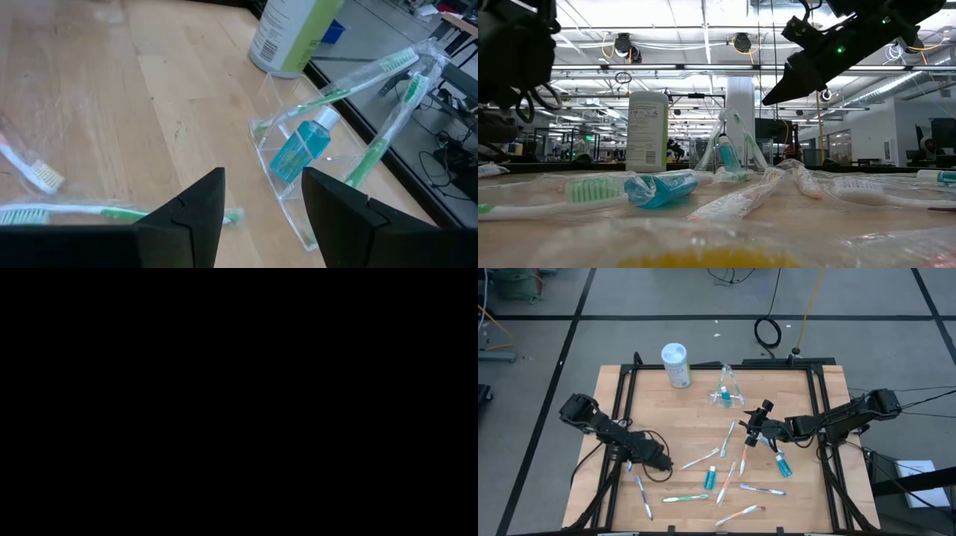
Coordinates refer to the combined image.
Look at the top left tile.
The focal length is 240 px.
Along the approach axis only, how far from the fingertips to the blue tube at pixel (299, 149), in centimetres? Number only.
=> 13.9
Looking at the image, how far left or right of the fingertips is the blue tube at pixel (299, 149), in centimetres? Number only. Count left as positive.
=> -5.2
